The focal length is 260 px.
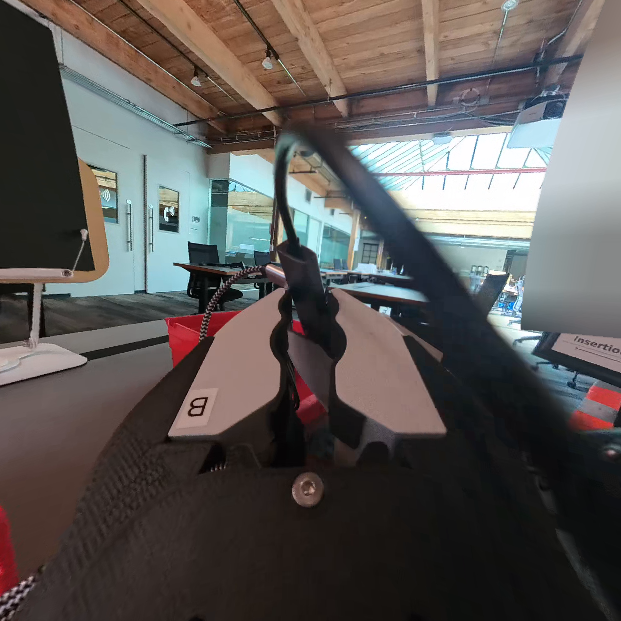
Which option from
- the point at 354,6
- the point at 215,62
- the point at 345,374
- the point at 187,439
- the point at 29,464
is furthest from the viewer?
the point at 215,62

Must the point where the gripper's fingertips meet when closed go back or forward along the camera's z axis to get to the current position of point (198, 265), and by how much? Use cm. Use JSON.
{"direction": "forward", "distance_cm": 253.0}

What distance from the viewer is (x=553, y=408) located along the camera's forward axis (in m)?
0.118

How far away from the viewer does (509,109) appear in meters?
3.271

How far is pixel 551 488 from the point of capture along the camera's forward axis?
0.093 m

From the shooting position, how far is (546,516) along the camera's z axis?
0.164 feet

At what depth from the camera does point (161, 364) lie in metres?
0.503

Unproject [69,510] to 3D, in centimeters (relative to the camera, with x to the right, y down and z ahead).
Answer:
(-20.2, 16.8, 21.8)

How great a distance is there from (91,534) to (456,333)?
9.1cm

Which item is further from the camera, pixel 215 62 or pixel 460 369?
pixel 215 62

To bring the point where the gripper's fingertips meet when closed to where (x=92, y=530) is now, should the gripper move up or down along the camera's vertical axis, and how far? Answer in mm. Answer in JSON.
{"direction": "down", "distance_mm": 44}

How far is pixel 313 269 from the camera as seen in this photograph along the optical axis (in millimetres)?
116

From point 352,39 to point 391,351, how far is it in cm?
427.8

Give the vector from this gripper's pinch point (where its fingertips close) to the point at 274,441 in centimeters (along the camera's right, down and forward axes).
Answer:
(-0.7, 3.4, -9.6)

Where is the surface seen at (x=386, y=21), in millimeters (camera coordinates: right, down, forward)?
(790, -3020, 2726)

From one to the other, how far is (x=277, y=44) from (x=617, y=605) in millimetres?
4587

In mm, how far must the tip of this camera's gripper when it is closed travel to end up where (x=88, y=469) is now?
292

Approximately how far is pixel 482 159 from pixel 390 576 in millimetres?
6387

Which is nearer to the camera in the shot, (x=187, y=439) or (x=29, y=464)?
(x=187, y=439)

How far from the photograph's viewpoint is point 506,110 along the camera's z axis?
3286 millimetres

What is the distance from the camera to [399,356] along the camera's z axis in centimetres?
9.1

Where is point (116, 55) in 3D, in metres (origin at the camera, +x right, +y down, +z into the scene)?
(-2.487, -3.266, 3.336)

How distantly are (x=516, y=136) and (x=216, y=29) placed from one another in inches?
146.45

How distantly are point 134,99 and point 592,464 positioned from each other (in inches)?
233.72

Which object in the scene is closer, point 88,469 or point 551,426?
point 551,426

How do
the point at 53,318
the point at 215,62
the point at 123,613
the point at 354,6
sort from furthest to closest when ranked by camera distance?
1. the point at 215,62
2. the point at 53,318
3. the point at 354,6
4. the point at 123,613

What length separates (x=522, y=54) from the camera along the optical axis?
289.9cm
